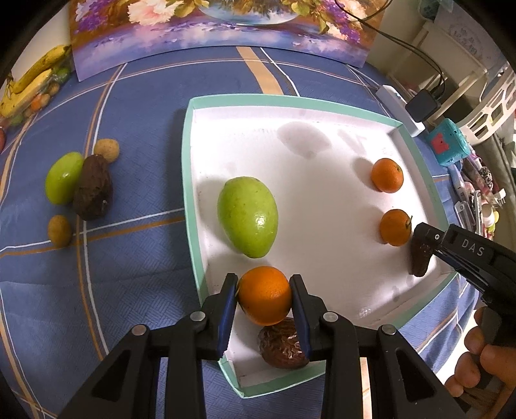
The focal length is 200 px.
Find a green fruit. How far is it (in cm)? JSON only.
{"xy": [246, 207], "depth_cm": 11.5}
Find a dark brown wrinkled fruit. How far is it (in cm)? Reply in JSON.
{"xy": [94, 191], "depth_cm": 10.4}
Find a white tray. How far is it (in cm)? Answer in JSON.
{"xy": [314, 151], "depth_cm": 18.4}
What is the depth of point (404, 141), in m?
0.218
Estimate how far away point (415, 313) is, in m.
0.128
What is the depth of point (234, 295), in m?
0.103
